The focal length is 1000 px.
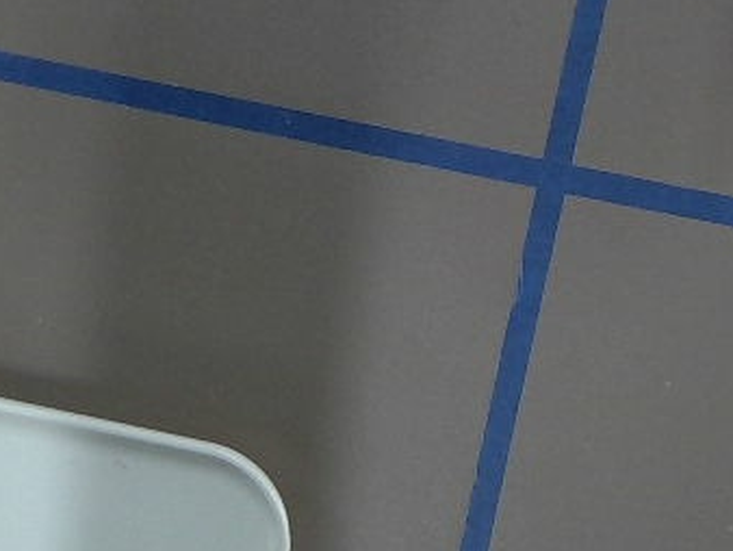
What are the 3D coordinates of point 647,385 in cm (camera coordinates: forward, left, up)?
(34.2, -9.7, -3.8)

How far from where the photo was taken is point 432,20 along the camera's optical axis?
33.7 cm

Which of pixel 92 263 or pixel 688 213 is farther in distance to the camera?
pixel 92 263

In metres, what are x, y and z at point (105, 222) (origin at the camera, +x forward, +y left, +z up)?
(0.355, 0.090, 0.019)

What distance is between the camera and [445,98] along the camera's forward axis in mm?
339

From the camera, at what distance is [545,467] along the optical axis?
34.9cm

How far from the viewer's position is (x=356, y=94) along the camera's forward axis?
0.342 metres

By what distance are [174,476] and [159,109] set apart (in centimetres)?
12.7

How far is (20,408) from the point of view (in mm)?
358

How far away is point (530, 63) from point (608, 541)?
169mm

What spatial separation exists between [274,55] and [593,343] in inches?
5.81

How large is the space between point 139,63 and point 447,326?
0.456ft

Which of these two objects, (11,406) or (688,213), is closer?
(688,213)

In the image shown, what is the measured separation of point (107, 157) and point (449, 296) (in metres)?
0.128

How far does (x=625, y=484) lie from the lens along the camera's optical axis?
346 millimetres

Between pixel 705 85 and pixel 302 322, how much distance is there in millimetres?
160

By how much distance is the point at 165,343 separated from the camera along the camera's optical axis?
14.06 inches

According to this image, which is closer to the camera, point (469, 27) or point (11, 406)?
point (469, 27)

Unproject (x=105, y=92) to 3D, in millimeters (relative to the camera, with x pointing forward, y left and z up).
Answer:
(349, 89, 63)

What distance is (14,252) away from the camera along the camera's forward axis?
1.178 feet

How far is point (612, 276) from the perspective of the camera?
0.339 m
